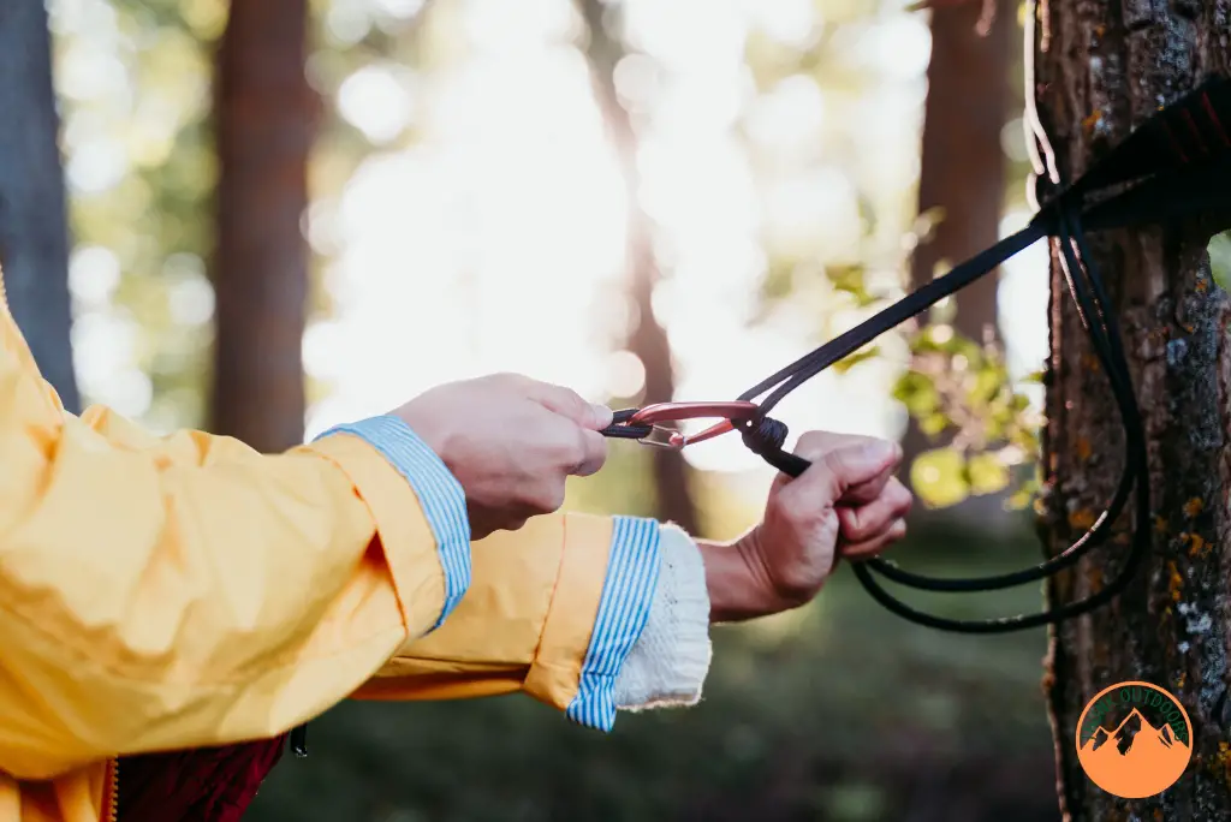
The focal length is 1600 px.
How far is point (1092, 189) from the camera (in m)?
1.023
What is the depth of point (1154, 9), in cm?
101.0
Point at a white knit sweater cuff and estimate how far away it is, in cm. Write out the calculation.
Position in the image: (671, 632)
Endpoints: (654, 707), (690, 540)
Apparent size = sqrt((690 - 654)**2 + (707 - 540)**2) = 171 px
Physical size ~ 11.9 cm
Distance from the camera = focal length * physical size / apparent size = 1600 * 11.9 / 171 = 111.3 cm
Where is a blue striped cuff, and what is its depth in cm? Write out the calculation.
Position in the image: (429, 496)
Endpoints: (382, 417), (469, 584)
Apparent size = sqrt((469 - 382)**2 + (584 - 417)**2) = 188 px
Physical size ~ 10.5 cm
Distance from the camera = focal length * physical size / apparent size = 1600 * 10.5 / 188 = 89.4 cm
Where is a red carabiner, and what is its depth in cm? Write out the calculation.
Position in the image: (694, 414)
Endpoints: (629, 423), (759, 412)
Apparent size = sqrt((759 - 629)**2 + (423 - 412)**2) = 130 px
Physical size ~ 8.4 cm
Distance from the camera = focal length * physical size / apparent size = 1600 * 8.4 / 130 = 103.4 cm
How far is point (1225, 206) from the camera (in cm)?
97.9
